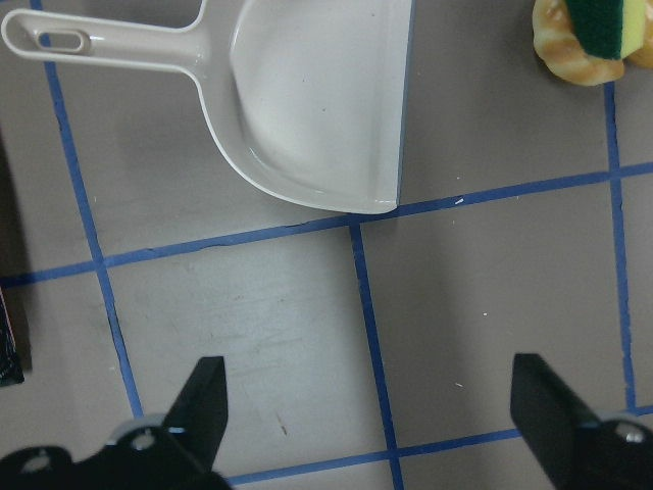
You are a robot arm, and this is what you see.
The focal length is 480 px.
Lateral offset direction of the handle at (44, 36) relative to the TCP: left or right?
left
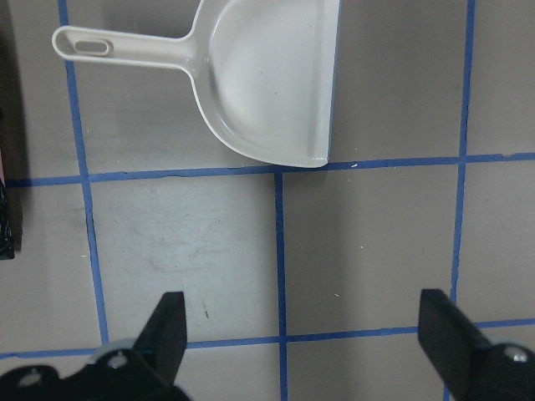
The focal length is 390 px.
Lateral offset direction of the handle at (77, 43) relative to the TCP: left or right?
left
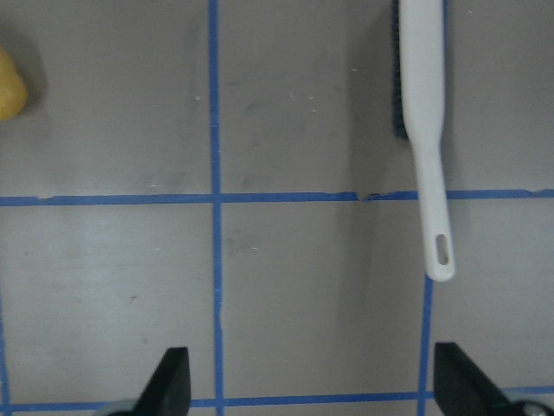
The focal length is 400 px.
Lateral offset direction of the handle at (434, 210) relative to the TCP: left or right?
right
